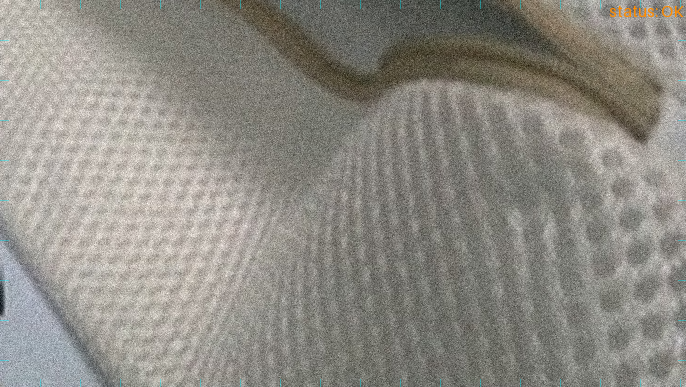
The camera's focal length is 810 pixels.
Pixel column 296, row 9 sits 8 in from the camera.
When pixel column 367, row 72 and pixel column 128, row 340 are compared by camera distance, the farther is pixel column 367, row 72.
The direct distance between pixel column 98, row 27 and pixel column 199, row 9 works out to 1 in.
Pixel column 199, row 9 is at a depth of 8 in.
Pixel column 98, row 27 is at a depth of 8 in.
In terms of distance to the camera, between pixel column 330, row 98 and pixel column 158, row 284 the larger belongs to pixel column 330, row 98.
